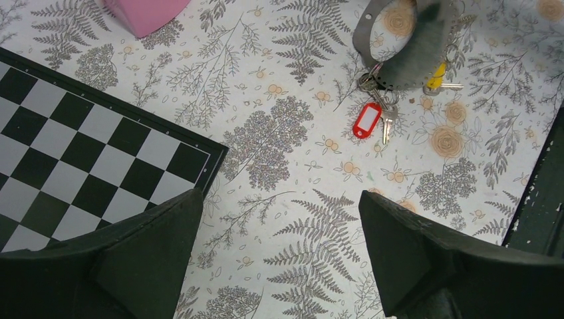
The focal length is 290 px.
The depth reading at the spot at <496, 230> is 33.0 centimeters.
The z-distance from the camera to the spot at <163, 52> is 35.5 centimeters.
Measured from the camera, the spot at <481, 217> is 33.3 centimeters away.
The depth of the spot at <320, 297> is 30.7 centimeters.
